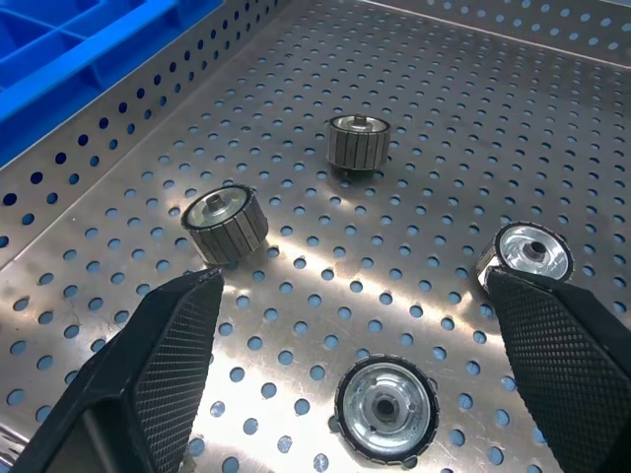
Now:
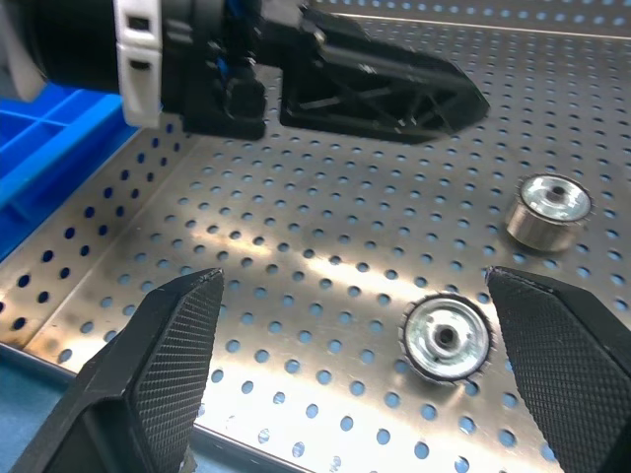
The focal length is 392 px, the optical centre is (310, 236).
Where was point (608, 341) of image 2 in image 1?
on the gripper
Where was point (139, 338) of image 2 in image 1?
on the gripper
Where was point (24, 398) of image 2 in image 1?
out of view
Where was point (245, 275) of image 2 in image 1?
hidden
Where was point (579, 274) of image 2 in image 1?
hidden
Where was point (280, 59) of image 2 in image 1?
moved
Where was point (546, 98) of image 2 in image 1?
[545, 126]
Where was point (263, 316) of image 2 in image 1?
hidden
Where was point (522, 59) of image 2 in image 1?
[527, 77]
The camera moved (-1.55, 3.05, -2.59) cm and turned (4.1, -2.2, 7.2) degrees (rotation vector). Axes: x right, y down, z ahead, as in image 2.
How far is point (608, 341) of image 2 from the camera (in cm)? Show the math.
Match in image 1: it moves with the camera, so can't triangulate
Estimated depth ~ 6.5 cm
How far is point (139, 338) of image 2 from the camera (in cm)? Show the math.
Match in image 1: it moves with the camera, so can't triangulate
Estimated depth ~ 6.6 cm
